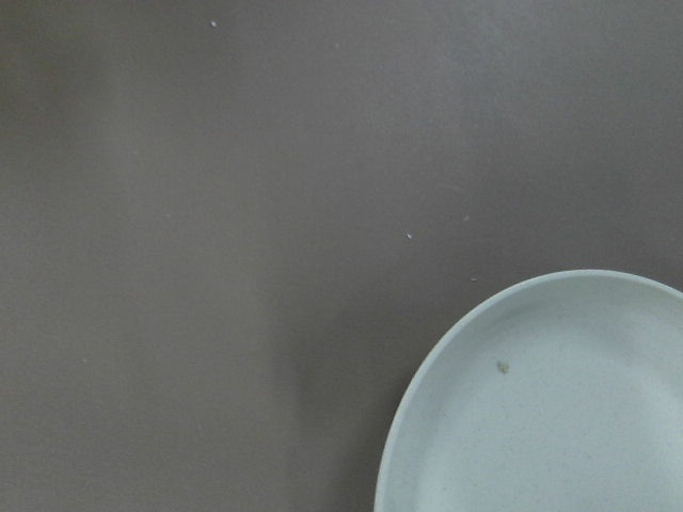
measured depth of pixel (x=539, y=480): 22.1 cm.
sensor-to-pixel (x=515, y=142) distance: 26.4 cm.
depth to pixel (x=160, y=162): 22.7 cm.
distance from pixel (x=160, y=162) to pixel (x=125, y=136): 2.0 cm.
